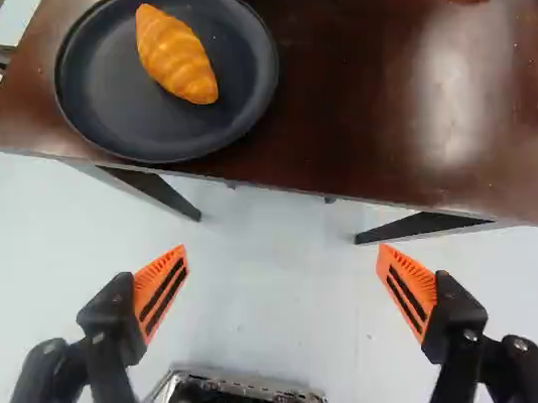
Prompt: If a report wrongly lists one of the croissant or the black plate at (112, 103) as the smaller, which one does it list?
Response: the black plate

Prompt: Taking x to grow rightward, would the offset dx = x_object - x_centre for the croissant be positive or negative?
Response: negative

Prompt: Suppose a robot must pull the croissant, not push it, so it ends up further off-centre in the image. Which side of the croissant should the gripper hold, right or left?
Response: left

